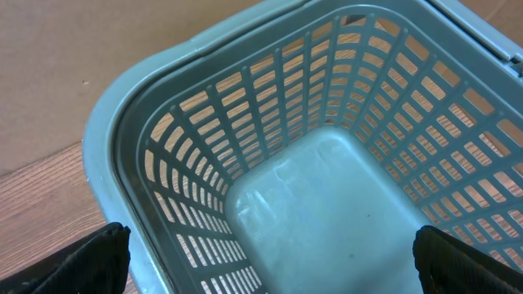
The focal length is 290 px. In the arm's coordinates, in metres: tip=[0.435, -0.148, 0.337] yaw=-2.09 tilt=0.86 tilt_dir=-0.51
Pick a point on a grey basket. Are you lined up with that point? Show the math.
Grey basket: at (290, 57)
Spot straight below the gripper: (280, 258)
Gap right in the picture: about 0.009 m
Gap up in the picture: about 0.164 m
Picture right, in the arm's axes = (cos(yaw), sin(yaw)) = (cos(-2.09), sin(-2.09)) = (-0.496, -0.868)
Picture up, in the arm's axes = (-sin(yaw), cos(yaw)) = (0.868, -0.496)
Move = gap right * picture right + gap up * picture up = 0.009 * (-0.496, -0.868) + 0.164 * (0.868, -0.496) = (0.138, -0.089) m
New position = tip + move = (0.435, -0.148) + (0.138, -0.089) = (0.573, -0.237) m
Length of the move = sqrt(0.138^2 + (-0.089)^2) = 0.164 m
Lined up (within 0.02 m)? 0.164 >= 0.02, so no
